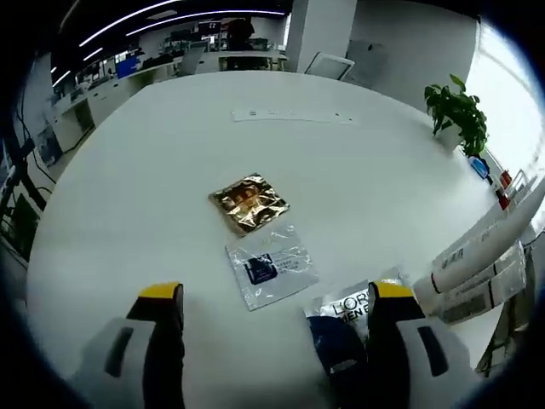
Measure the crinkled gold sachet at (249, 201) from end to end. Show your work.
Real size ≈ 6.0 cm
Endpoints: (225, 217), (272, 188)
Apparent size = √((272 − 225)² + (217 − 188)²) = 55 px
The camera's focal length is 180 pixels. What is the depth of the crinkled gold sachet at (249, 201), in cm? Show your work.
Distance = focal length × real size / apparent size = 180 × 6.0 / 55 = 19.6 cm
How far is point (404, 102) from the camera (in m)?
1.76
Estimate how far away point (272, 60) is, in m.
2.35
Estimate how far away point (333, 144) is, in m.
0.28
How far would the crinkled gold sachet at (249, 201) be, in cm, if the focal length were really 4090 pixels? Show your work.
Distance = focal length × real size / apparent size = 4090 × 6.0 / 55 = 446.2 cm
